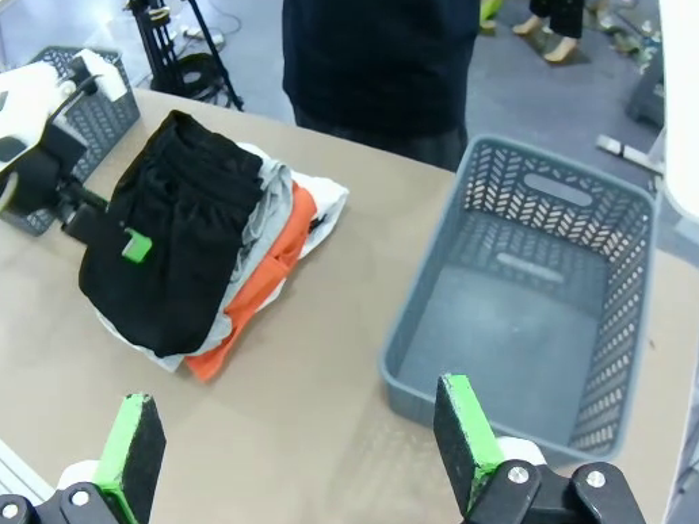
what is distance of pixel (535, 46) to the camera Close to 88.3 in.
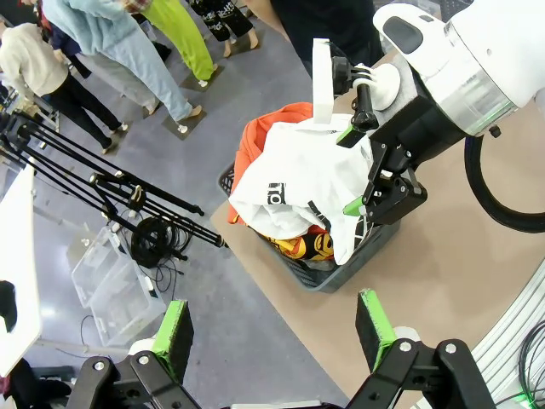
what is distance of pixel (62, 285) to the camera Close to 88.4 in.
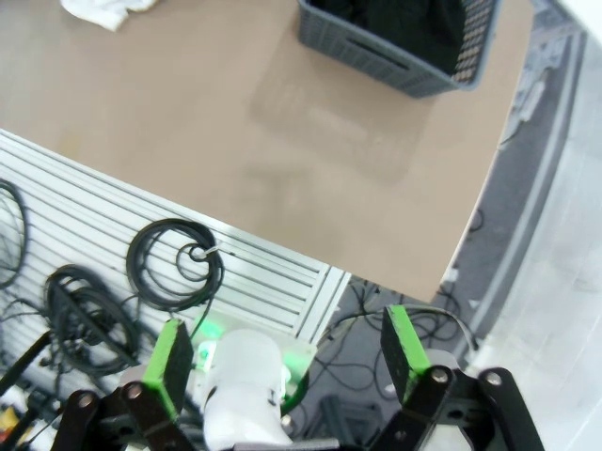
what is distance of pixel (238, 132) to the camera Close to 16.9 in.
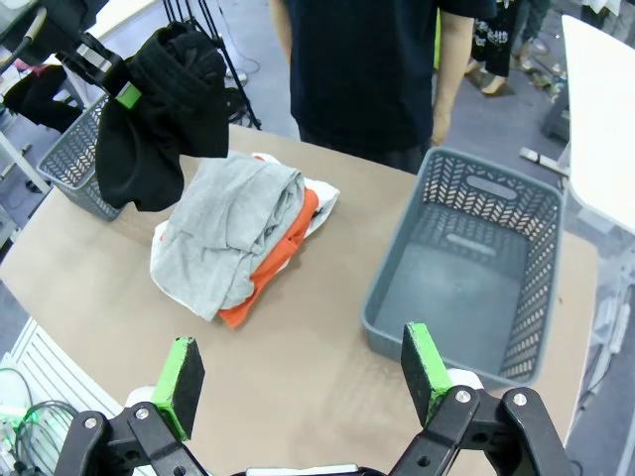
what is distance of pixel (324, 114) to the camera Close to 31.2 in.
